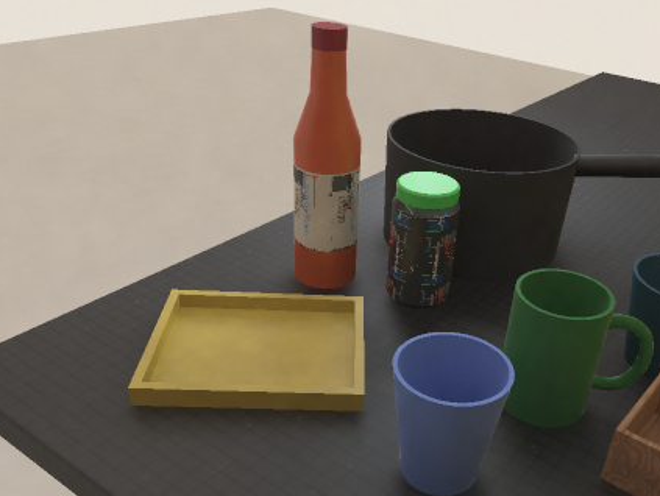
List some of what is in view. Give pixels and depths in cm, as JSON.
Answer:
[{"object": "mug", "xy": [564, 345], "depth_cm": 45.8}, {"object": "jar", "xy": [423, 239], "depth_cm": 59.7}]

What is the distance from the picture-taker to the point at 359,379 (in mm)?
515

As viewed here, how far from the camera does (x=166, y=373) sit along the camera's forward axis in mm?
540

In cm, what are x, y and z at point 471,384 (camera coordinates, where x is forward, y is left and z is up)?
(45.2, -9.5, -9.1)

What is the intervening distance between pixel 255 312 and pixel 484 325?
0.676 feet

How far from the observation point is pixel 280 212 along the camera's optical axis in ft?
8.60

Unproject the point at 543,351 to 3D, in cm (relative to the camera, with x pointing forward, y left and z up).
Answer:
(46.6, -14.8, -7.2)

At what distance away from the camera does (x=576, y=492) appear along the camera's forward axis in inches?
17.15

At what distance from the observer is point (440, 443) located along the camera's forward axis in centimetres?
40.4

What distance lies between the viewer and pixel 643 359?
0.48 meters

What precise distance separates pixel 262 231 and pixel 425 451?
405 millimetres

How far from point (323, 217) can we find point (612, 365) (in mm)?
283

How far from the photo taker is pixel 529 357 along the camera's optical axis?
0.47 meters

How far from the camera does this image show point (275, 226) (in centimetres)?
78.0
